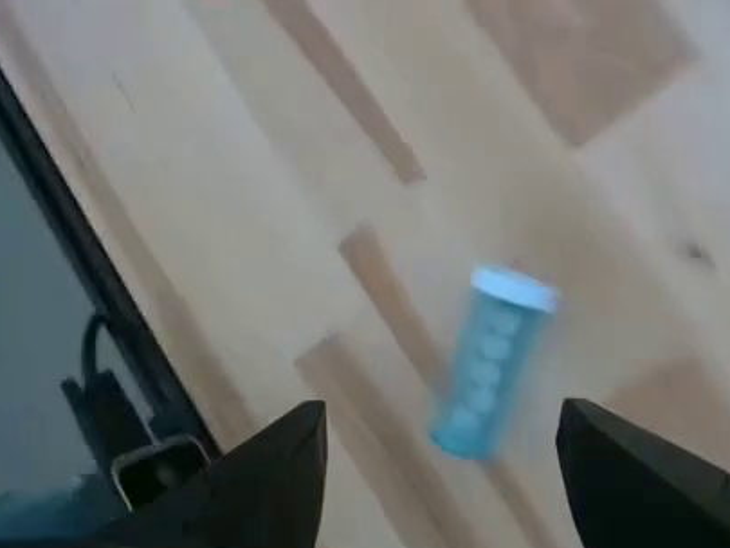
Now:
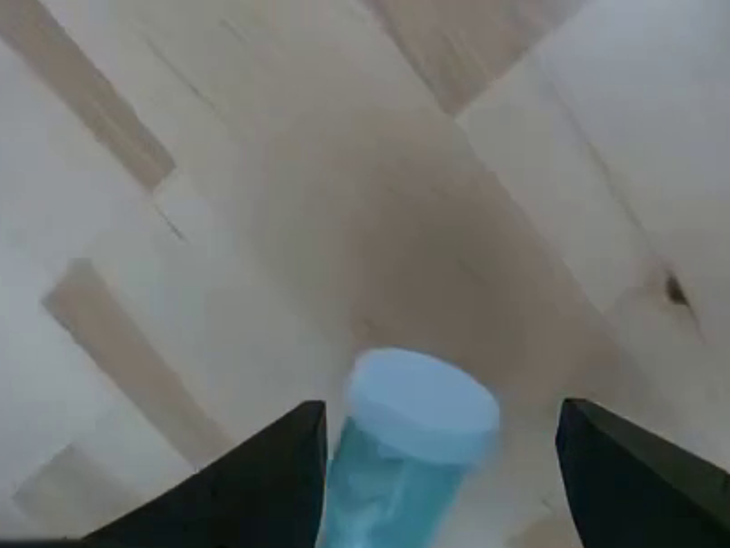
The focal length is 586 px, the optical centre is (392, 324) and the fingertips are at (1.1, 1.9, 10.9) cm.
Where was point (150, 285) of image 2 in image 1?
[400, 237]
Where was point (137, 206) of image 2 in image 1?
[398, 194]
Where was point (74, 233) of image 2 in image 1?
[360, 204]
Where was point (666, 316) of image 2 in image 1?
[688, 265]
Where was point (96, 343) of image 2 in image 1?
[362, 270]
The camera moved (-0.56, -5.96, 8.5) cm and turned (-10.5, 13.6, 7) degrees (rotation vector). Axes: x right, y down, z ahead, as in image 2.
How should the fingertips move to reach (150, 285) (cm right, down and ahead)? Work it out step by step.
Same point in image 1: (400, 237)
Lens distortion: small
Without the rotation = (400, 237) rotated by (10.5, -13.6, -7) degrees = (237, 127)
Shift in y = 127 - 285 = -158 px
Pixels from centre = 127 - 324 = -197 px
Depth = (focal length * move down - pixels from centre * move ahead) / shift = (586 * (-5.96) - (-197) * 8.5) / (-158) = (-3492.56 - (-1674.5)) / (-158) = -1818.06 / (-158) = 11.5 cm
Right of the camera = (x - centre x) * depth / focal length = (150 - 392) * 11.5 / 586 = -4.7 cm
Down from the camera = (y - centre y) * depth / focal length = (285 - 324) * 11.5 / 586 = -0.8 cm
Offset = (right, down, depth) - fingertips = (-4.7, -0.8, 11.5) - (1.1, 1.9, 10.9) = (-5.8, -2.7, 0.6) cm
Between the fingers? no
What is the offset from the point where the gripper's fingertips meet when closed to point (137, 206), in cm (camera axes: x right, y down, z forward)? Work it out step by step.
Same point in image 1: (398, 194)
Lens distortion: small
Without the rotation = (398, 194) rotated by (10.5, -13.6, -7) degrees = (228, 78)
Shift in y = 78 - 206 = -128 px
Pixels from centre = 78 - 324 = -246 px
Depth = (focal length * move down - pixels from centre * move ahead) / shift = (586 * (-5.96) - (-246) * 8.5) / (-128) = (-3492.56 - (-2091)) / (-128) = -1401.56 / (-128) = 10.9 cm
Right of the camera = (x - centre x) * depth / focal length = (137 - 392) * 10.9 / 586 = -4.7 cm
Down from the camera = (y - centre y) * depth / focal length = (206 - 324) * 10.9 / 586 = -2.2 cm
Offset = (right, down, depth) - fingertips = (-4.7, -2.2, 10.9) - (1.1, 1.9, 10.9) = (-5.8, -4.1, 0.0) cm
Between the fingers? no
